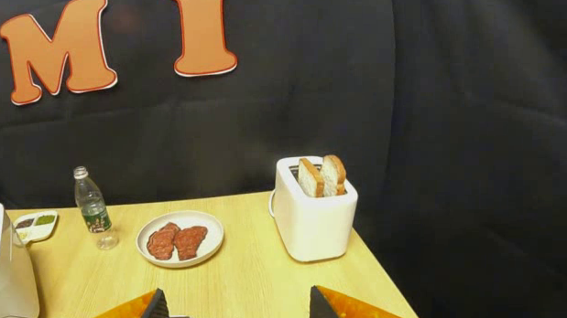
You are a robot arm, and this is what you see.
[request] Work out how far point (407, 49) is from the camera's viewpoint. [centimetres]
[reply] 75.7 centimetres
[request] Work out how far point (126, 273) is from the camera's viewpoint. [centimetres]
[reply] 50.3 centimetres
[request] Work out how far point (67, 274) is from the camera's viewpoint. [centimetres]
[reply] 46.9 centimetres
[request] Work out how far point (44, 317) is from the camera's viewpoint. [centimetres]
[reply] 33.4 centimetres
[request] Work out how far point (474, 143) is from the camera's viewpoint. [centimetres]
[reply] 61.6 centimetres
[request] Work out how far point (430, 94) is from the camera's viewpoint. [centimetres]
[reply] 72.3 centimetres
